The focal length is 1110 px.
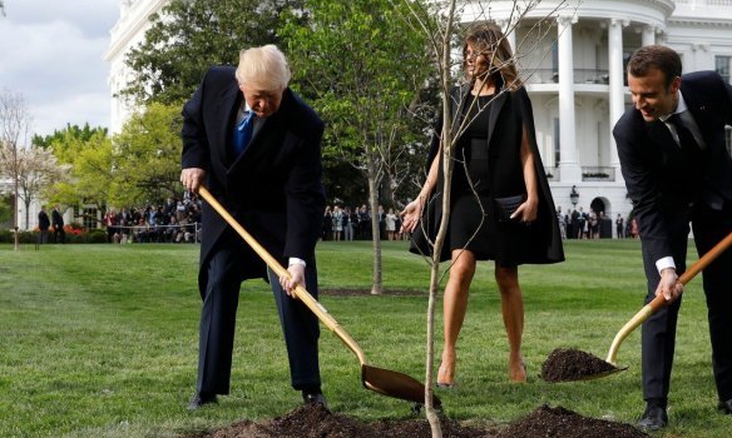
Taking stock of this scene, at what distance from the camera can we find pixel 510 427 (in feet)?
15.9

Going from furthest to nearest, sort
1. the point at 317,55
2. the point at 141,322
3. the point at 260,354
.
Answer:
1. the point at 317,55
2. the point at 141,322
3. the point at 260,354

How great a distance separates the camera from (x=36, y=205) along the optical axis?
73.3m

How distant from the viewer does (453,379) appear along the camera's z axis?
21.9 feet

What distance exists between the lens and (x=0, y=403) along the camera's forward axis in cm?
599

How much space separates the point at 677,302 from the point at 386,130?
1117 cm

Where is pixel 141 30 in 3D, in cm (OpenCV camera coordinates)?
(-1402, -1175, 6833)

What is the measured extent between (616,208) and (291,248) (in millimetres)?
51438

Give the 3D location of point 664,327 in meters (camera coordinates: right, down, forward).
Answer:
(1.41, 0.51, 5.25)

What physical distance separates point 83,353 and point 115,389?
1.93 m

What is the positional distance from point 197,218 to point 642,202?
35.5 m

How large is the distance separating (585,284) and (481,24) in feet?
37.5

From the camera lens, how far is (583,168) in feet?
186

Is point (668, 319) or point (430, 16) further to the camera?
point (430, 16)

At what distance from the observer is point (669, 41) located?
6078cm

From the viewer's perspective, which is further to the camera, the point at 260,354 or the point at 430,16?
the point at 260,354

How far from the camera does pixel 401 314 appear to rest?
469 inches

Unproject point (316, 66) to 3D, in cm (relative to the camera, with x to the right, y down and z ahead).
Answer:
(-74, -226, 1632)

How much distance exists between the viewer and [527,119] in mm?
6594

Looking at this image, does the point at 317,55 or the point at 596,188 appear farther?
the point at 596,188

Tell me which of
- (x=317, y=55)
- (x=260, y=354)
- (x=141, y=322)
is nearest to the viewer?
(x=260, y=354)

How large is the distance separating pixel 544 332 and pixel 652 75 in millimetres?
5179

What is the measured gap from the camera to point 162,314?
11921 millimetres
